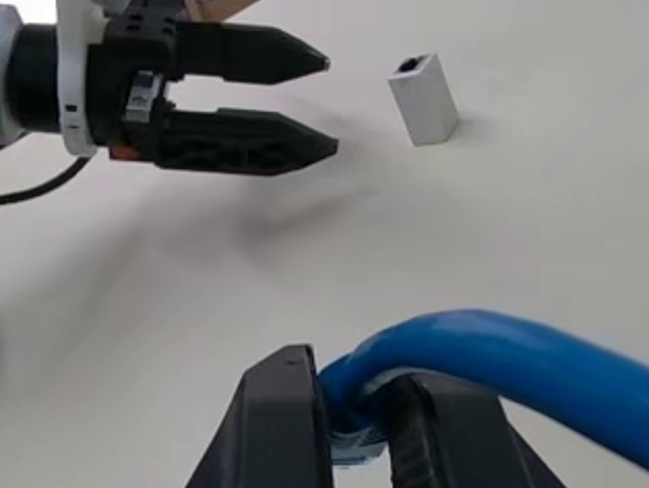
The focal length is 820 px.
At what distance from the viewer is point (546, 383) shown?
0.200 feet

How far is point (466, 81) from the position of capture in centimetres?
40.1

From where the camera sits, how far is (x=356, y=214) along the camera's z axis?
1.125 ft

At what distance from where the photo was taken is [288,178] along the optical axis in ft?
1.290

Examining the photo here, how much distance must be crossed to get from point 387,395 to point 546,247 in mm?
202

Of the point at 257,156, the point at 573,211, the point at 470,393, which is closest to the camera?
the point at 470,393

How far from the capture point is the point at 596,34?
38.7 cm

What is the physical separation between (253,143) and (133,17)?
74mm

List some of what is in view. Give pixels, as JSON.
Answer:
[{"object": "blue cable", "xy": [606, 400]}]

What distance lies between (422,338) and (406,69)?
0.308 m

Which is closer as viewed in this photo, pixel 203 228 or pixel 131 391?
pixel 131 391

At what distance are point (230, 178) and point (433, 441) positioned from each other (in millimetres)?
355

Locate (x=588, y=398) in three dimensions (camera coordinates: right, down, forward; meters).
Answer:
(0.019, 0.011, 0.059)

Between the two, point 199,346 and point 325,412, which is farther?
point 199,346

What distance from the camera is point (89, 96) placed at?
33.9cm

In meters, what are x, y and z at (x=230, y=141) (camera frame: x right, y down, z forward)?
(-0.040, -0.043, 0.350)

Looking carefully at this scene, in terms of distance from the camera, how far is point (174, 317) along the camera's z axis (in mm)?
336

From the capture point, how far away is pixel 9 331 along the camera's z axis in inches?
15.33
